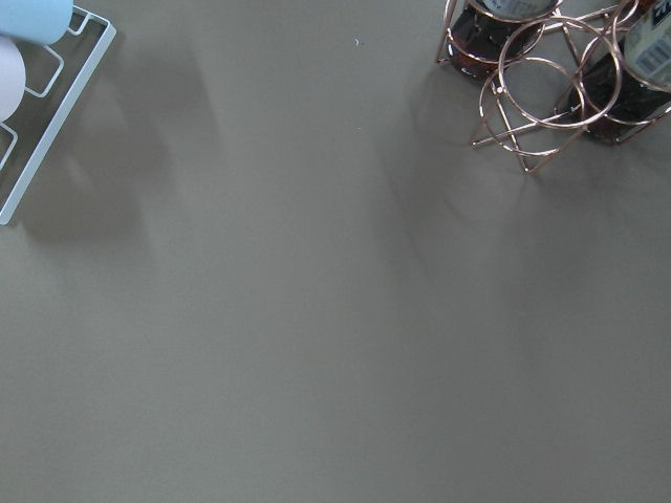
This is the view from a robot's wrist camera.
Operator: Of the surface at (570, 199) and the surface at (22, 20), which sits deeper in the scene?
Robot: surface at (570, 199)
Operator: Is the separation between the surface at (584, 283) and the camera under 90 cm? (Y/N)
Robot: Y
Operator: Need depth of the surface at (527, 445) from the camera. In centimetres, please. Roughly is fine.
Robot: 41
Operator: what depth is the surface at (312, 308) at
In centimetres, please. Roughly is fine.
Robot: 44
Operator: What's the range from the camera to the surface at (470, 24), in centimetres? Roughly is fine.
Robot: 40
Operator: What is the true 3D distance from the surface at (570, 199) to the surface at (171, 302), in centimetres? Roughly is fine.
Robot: 38
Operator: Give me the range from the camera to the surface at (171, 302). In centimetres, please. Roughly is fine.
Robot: 45
